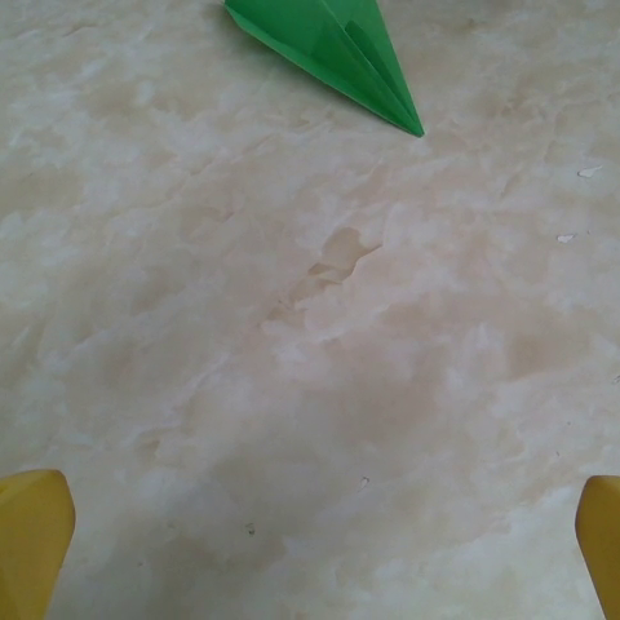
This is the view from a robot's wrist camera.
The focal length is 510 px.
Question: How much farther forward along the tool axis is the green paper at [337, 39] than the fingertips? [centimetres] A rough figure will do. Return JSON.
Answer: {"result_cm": 31}

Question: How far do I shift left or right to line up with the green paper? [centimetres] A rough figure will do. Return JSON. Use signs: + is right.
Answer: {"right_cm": 1}

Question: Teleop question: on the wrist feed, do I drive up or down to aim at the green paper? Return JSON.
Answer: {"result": "up"}

